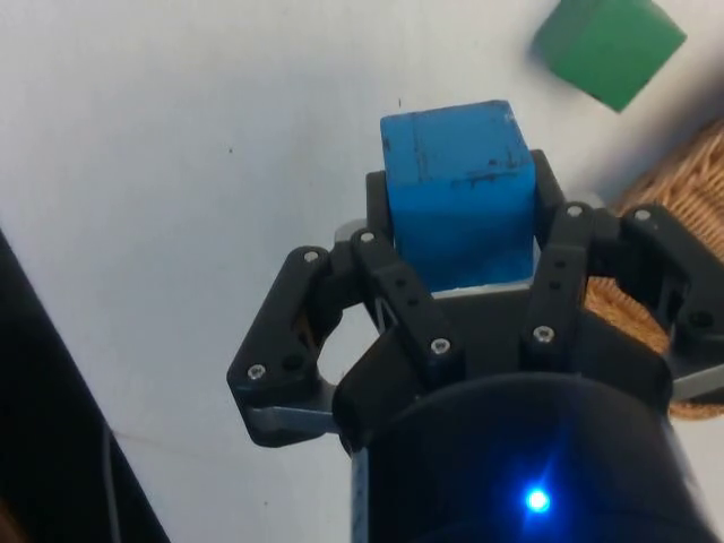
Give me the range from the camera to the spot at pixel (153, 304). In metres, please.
0.537 m
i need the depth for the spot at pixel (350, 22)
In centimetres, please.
39.5 cm
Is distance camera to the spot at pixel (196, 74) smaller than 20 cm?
no
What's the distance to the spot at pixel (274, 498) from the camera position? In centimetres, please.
70.0 cm
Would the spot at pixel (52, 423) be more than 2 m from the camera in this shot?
no
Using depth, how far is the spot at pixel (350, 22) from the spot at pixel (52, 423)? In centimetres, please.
82.3 cm
